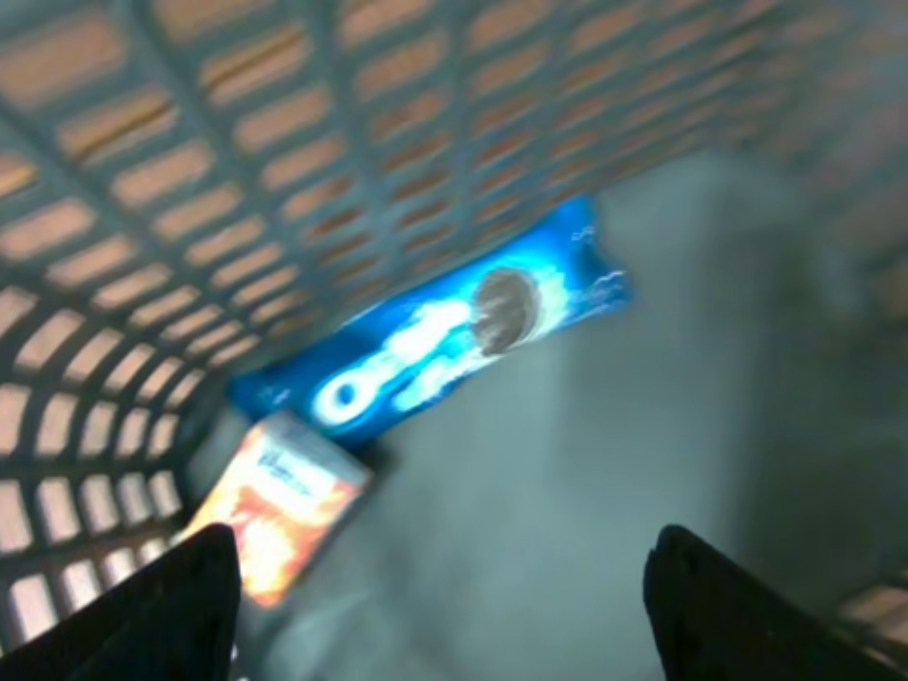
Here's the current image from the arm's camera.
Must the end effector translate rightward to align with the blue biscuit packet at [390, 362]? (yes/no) no
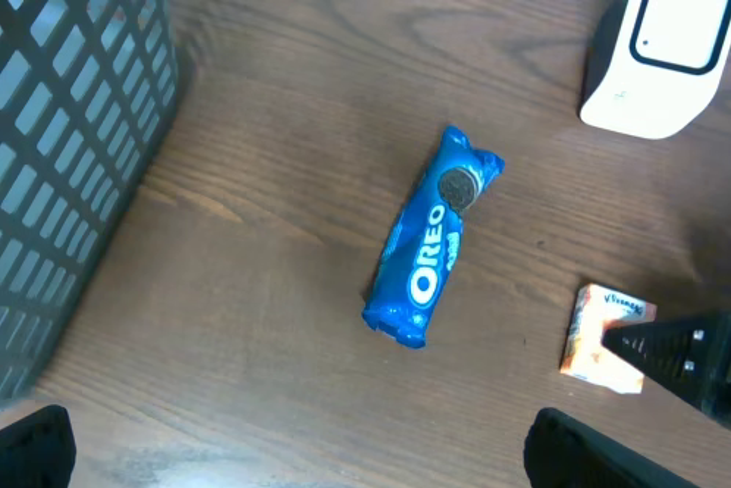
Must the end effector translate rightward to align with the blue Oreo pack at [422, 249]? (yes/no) yes
